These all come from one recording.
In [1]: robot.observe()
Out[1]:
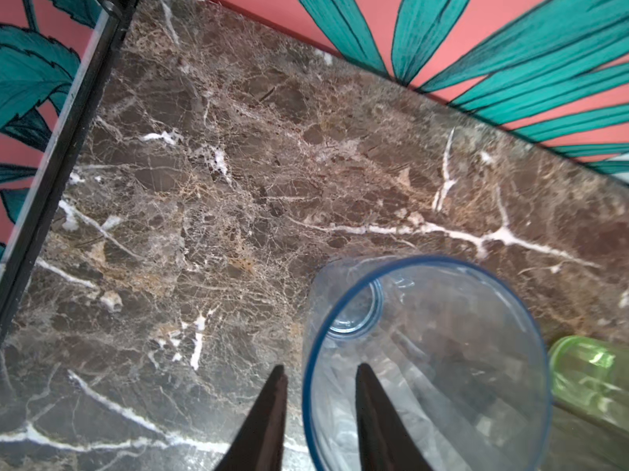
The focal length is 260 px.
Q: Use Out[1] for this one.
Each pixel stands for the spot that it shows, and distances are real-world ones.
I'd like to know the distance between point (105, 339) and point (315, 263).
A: 16.8 cm
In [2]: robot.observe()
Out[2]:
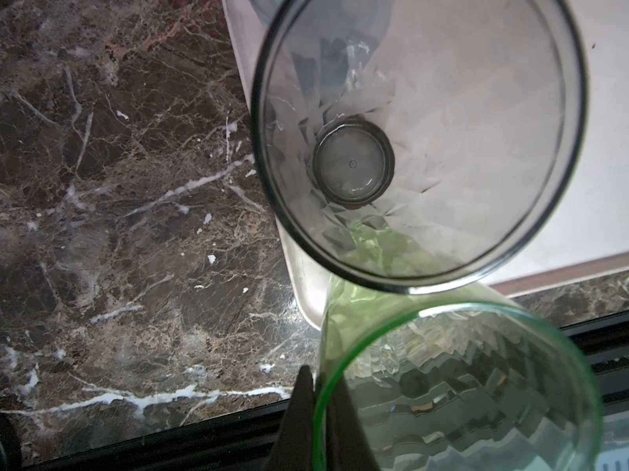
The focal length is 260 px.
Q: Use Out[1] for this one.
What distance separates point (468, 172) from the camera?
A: 23.5 cm
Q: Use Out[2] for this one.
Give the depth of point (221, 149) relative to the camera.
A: 20.6 cm
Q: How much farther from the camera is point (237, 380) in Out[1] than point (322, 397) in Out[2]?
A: 13.9 cm
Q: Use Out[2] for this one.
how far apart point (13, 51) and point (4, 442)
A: 30.8 cm
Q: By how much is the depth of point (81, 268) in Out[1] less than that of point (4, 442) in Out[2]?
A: 3.8 cm
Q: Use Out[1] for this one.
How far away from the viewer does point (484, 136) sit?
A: 23.7 cm
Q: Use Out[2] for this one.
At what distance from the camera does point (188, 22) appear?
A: 19.1 cm
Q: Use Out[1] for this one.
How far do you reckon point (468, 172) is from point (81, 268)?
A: 32.6 cm
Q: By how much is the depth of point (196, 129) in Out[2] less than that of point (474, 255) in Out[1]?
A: 3.2 cm
